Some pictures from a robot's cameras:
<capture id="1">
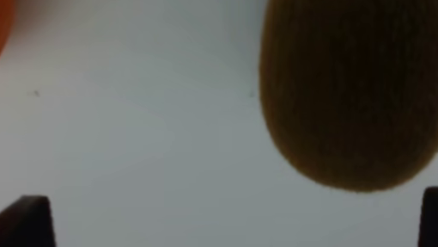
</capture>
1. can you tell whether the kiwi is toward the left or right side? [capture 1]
right
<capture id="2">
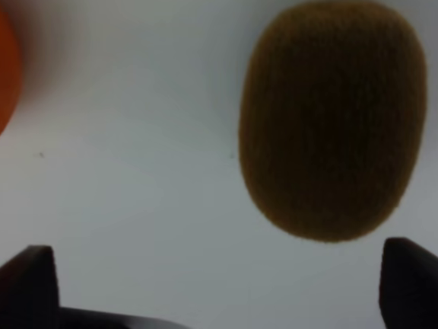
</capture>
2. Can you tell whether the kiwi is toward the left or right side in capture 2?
right
